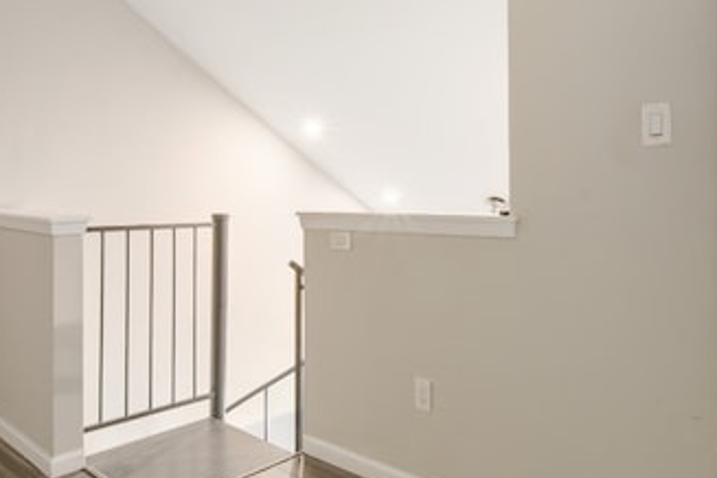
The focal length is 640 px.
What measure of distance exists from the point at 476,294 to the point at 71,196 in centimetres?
258

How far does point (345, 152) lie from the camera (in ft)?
15.6

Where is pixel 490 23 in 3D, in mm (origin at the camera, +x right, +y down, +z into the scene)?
(627, -1040, 2995)

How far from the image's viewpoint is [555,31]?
6.76 feet

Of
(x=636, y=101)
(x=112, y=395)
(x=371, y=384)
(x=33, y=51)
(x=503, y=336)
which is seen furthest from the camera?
(x=112, y=395)

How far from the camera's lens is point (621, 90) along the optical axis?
1945mm

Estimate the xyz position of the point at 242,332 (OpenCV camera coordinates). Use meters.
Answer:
(-0.87, 0.68, 4.82)

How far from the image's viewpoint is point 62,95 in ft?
11.8

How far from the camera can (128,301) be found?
4.06m

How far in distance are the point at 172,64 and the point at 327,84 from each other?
1.09m

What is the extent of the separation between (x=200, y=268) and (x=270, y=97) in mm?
1295

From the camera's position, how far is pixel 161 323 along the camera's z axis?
4287 mm

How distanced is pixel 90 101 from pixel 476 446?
9.57ft

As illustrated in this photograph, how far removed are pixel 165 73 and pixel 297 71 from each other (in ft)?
3.02

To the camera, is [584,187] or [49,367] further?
[49,367]

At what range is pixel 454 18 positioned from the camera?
3.04 m

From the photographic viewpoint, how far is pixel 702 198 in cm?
183

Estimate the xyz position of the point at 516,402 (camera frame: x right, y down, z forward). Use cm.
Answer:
(53, 55, 225)

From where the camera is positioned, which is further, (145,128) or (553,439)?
(145,128)

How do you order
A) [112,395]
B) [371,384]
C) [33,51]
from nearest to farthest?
1. [371,384]
2. [33,51]
3. [112,395]

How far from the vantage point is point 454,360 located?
2.40m

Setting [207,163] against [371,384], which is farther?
[207,163]

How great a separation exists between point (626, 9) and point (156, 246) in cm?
325
